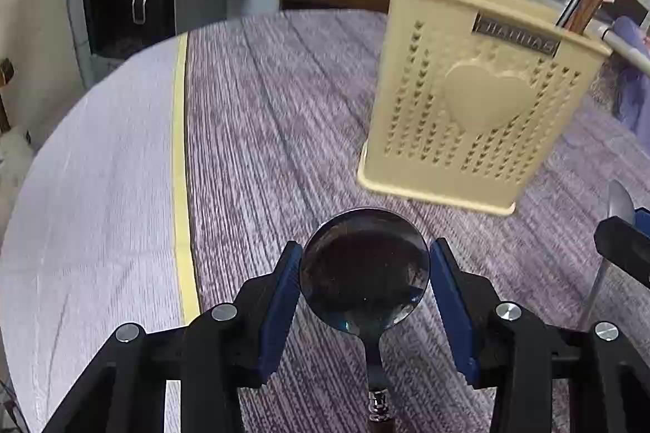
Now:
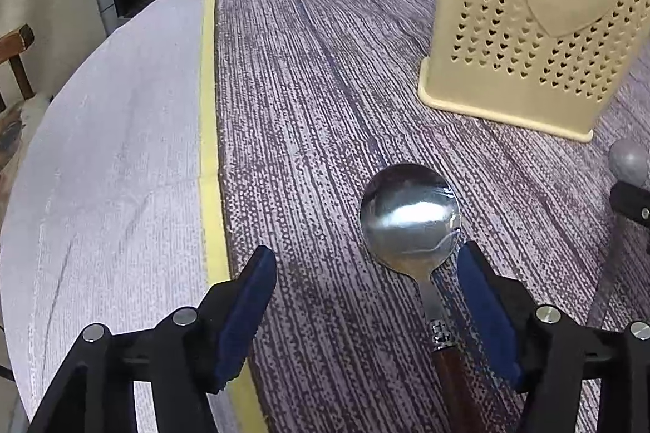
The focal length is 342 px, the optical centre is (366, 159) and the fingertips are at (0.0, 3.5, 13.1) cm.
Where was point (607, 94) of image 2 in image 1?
[526, 176]
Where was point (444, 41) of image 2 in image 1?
[378, 137]
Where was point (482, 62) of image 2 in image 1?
[411, 154]
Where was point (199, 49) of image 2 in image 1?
[171, 121]
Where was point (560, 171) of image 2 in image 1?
[477, 244]
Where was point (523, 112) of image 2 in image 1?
[448, 193]
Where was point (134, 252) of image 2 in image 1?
[123, 307]
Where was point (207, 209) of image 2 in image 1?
[182, 275]
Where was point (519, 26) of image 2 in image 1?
[443, 125]
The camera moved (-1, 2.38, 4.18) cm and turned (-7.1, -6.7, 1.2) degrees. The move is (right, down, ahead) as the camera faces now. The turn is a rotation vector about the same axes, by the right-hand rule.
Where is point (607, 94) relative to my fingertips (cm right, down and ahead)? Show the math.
Match in image 1: (526, 176)
Lens distortion: too large to triangulate
Depth by eye ≈ 17.6 cm
Right of the camera ≈ 15.5 cm
Down from the camera ≈ -4.2 cm
Offset = (right, down, depth) - fingertips = (15.5, -4.2, 17.6) - (0.0, 3.5, 13.1) = (15.5, -7.7, 4.5) cm
Would the fingertips close on that exact spot? no
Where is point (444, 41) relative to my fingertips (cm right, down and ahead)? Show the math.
Match in image 1: (378, 137)
Lens distortion: too large to triangulate
Depth by eye ≈ 18.1 cm
Right of the camera ≈ 4.4 cm
Down from the camera ≈ -6.7 cm
Offset = (right, down, depth) - fingertips = (4.4, -6.7, 18.1) - (0.0, 3.5, 13.1) = (4.4, -10.2, 5.0) cm
Would the fingertips close on that exact spot? no
